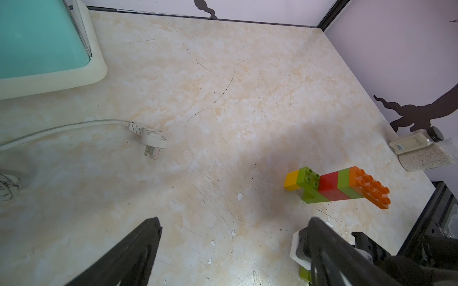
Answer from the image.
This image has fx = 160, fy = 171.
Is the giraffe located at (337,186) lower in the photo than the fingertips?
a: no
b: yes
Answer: a
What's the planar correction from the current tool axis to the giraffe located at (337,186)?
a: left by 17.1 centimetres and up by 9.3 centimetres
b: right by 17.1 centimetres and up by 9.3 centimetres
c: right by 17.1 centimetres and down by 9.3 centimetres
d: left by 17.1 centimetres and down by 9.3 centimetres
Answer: c
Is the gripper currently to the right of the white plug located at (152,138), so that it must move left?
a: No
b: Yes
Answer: b
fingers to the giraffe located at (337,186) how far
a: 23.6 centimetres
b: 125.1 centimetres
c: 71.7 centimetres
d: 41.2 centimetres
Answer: a
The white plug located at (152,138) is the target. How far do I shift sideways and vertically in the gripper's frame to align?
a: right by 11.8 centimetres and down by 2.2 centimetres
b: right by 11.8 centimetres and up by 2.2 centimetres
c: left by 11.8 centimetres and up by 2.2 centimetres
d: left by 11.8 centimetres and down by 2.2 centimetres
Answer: d
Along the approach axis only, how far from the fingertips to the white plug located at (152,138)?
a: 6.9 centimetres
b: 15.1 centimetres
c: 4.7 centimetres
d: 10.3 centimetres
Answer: b
